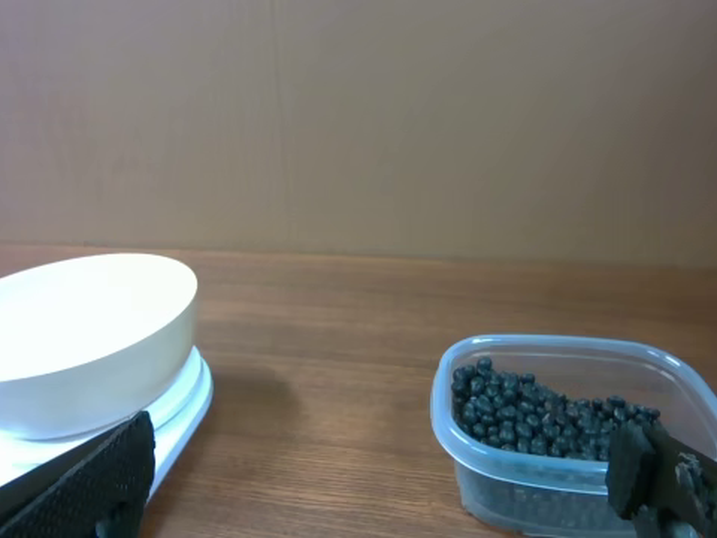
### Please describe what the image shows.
A white bowl rests on a flat white base at the left of a brown wooden surface, while a clear plastic container of small dark bean-like pieces sits at the right, with dark gripper fingers at the lower edges.

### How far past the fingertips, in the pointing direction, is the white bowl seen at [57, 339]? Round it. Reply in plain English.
The fingertips would draw even with the white bowl seen at [57, 339] after a forward move of 0.24 m.

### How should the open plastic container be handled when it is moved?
Keep it level to avoid spilling.

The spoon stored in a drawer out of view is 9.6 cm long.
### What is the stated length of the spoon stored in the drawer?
The spoon is stated to be 9.6 cm long.

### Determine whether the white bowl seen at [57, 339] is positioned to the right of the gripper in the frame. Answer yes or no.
No

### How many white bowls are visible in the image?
One

